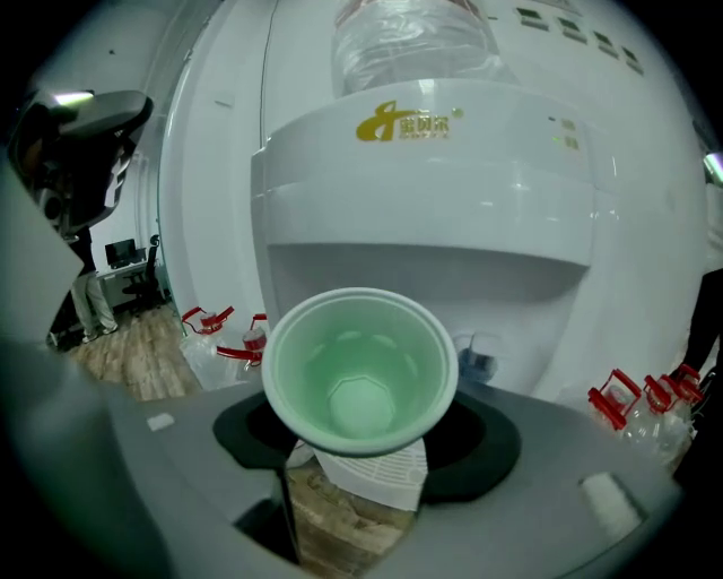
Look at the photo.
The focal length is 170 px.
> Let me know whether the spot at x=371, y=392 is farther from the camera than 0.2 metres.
No.
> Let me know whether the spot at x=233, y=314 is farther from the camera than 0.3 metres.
Yes.
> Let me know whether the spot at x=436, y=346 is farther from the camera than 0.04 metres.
Yes.
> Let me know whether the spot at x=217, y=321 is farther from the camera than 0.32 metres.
Yes.
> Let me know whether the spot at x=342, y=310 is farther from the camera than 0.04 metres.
Yes.
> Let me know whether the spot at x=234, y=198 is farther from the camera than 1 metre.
No.
